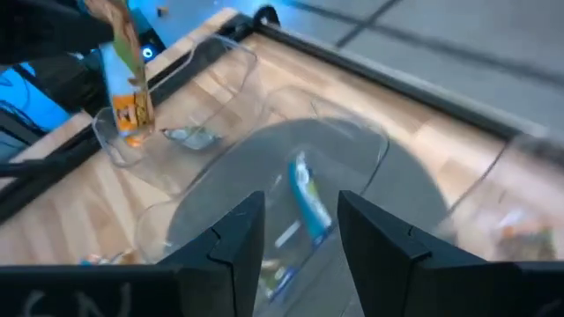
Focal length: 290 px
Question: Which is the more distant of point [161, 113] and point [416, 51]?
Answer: point [416, 51]

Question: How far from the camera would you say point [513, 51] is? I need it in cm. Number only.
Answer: 149

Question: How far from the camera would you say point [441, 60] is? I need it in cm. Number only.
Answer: 159

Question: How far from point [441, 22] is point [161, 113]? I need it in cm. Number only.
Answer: 186

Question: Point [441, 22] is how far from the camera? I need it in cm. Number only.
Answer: 176

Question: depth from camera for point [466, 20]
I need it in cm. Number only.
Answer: 171

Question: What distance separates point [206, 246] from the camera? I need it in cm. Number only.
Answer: 7

